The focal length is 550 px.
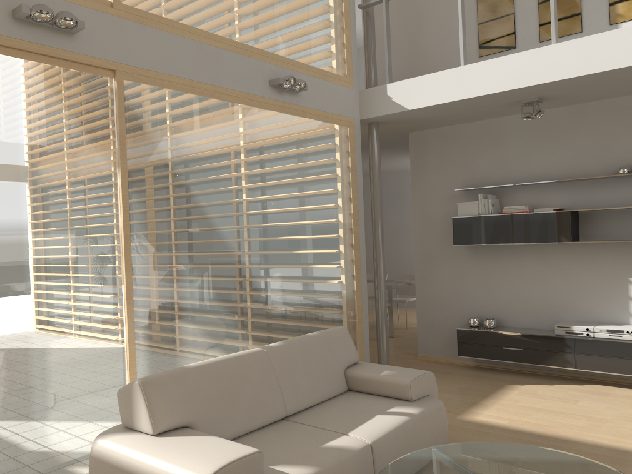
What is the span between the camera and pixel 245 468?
2.43 m

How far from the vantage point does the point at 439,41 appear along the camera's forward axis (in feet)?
20.8

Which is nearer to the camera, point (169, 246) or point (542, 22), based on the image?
point (169, 246)

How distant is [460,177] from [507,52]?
139cm

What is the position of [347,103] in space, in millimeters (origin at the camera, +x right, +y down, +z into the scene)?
(321, -1342, 5578)

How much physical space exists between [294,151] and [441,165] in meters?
2.19

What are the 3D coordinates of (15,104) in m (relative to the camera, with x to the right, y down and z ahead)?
(-1.69, -0.75, 3.12)

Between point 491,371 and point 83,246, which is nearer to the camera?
point 83,246

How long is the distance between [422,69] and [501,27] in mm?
970

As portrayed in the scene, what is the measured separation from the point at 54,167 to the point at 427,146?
4332 millimetres

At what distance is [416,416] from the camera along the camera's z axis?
3.35 metres

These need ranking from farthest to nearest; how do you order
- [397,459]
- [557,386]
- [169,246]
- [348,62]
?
[348,62] > [557,386] > [169,246] > [397,459]

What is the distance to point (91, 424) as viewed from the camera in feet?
11.2

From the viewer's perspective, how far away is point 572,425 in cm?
421

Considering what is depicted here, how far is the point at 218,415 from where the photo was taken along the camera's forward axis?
2.98 metres

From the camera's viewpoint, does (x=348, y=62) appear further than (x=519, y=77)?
Yes

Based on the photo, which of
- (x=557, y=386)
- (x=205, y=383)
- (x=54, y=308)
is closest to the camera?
(x=205, y=383)

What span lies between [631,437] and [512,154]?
3.00m

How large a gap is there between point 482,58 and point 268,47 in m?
2.60

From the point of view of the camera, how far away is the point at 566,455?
278 centimetres

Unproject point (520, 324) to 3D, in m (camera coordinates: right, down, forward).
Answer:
(2.16, 0.93, 5.86)

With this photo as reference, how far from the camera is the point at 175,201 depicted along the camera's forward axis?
154 inches

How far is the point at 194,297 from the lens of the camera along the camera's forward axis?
4.01 meters
